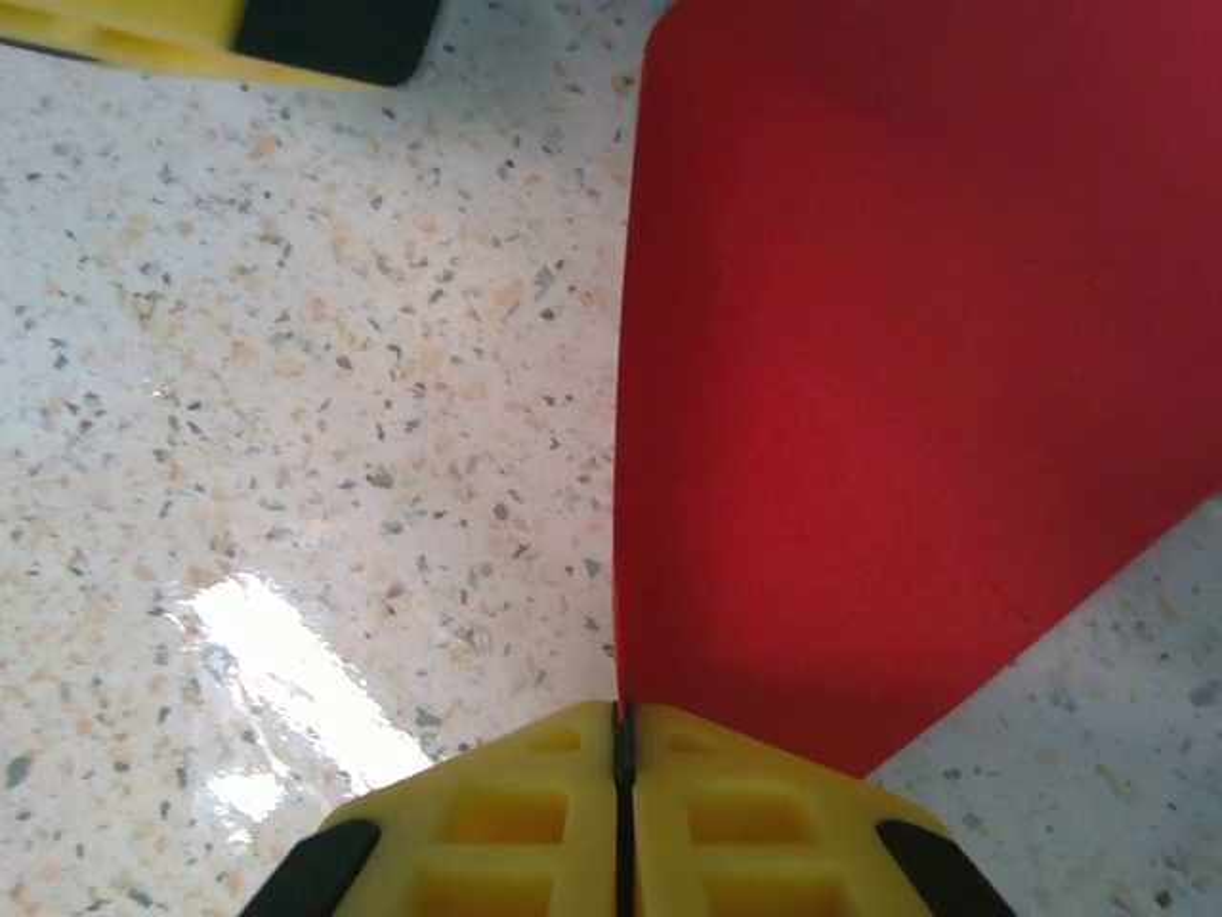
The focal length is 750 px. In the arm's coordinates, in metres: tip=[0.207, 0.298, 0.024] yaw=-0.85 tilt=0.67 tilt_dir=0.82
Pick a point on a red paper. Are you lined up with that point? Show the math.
Red paper: pixel (923, 354)
Going straight down, the gripper lands at: (634, 724)
Gap right in the image ~ 0.047 m
Gap up in the image ~ 0.056 m
Image right, in the arm's axes = (cos(yaw), sin(yaw)) = (cos(-0.85), sin(-0.85)) = (0.660, -0.751)
Image up, in the arm's axes = (-sin(yaw), cos(yaw)) = (0.751, 0.660)
Move = gap right * image right + gap up * image up = 0.047 * (0.660, -0.751) + 0.056 * (0.751, 0.660) = (0.073, 0.002) m
New position = tip + move = (0.207, 0.298) + (0.073, 0.002) = (0.280, 0.300) m
Length of the move = sqrt(0.073**2 + 0.002**2) = 0.073 m
Lined up (within 0.02 m)? 0.073 >= 0.02, so no
